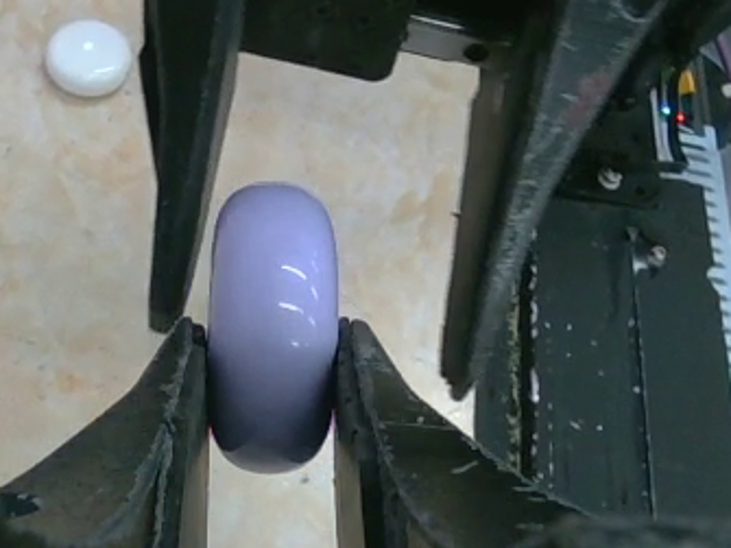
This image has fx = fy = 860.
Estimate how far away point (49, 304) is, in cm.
43.7
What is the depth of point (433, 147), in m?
0.522
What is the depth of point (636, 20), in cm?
14.3
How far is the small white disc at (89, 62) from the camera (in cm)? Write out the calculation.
Physical span ≈ 4.7 cm
Opposite edges: (89, 20), (89, 97)
Apparent span = 97 - 20 = 77 px
Depth = focal length · physical span / apparent span = 860 · 4.7 / 77 = 52.5 cm
